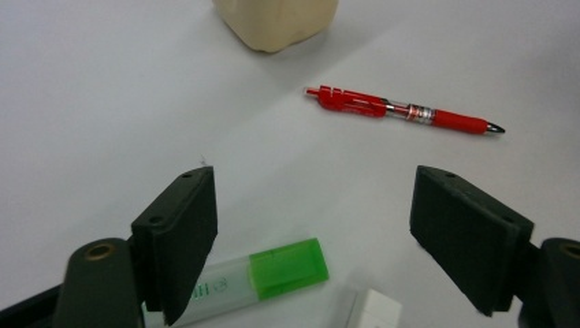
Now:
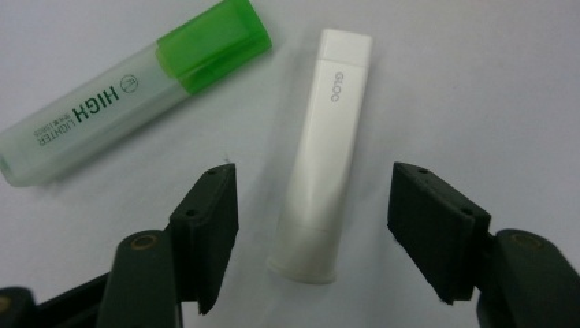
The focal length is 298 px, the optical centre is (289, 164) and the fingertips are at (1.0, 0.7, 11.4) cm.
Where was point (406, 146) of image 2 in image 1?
out of view
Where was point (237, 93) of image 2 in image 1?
[292, 307]
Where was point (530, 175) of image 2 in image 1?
out of view
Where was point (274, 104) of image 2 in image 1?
[317, 325]
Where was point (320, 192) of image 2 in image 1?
out of view
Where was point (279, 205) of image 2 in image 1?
out of view
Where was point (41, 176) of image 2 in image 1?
out of view
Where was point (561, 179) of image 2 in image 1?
out of view
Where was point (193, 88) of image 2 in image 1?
[264, 298]
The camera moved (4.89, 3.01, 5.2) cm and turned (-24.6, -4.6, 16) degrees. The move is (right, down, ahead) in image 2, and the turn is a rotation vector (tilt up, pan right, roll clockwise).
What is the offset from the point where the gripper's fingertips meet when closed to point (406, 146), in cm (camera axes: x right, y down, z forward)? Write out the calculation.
In image 1: out of view, so can't triangulate
Depth ≈ 12.3 cm
Right of the camera = (x − centre x) × depth / focal length = (406 − 289) × 12.3 / 298 = 4.8 cm
Down from the camera = (y − centre y) × depth / focal length = (146 − 164) × 12.3 / 298 = -0.7 cm
From the fingertips = (right, down, depth) − fingertips = (4.8, -0.7, 12.3) − (1.0, 0.7, 11.4) = (3.8, -1.4, 0.9) cm
Between the fingers? maybe
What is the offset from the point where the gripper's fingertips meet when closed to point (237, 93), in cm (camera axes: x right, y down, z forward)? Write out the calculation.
In image 1: (292, 307)
Lens distortion: small
With the camera's turn undone = (292, 307) rotated by (24.6, 4.6, -16) degrees = (334, 162)
Shift in x = 334 − 237 = 97 px
Pixels from centre = 334 − 289 = 45 px
Depth = (focal length × move right − pixels from centre × move ahead) / shift = (298 × 4.89 − 45 × 5.2) / 97 = (1457.22 − 234) / 97 = 1223.22 / 97 = 12.6 cm
Right of the camera = (x − centre x) × depth / focal length = (237 − 289) × 12.6 / 298 = -2.2 cm
Down from the camera = (y − centre y) × depth / focal length = (93 − 164) × 12.6 / 298 = -3.0 cm
From the fingertips = (right, down, depth) − fingertips = (-2.2, -3.0, 12.6) − (1.0, 0.7, 11.4) = (-3.2, -3.7, 1.2) cm
Between the fingers? no
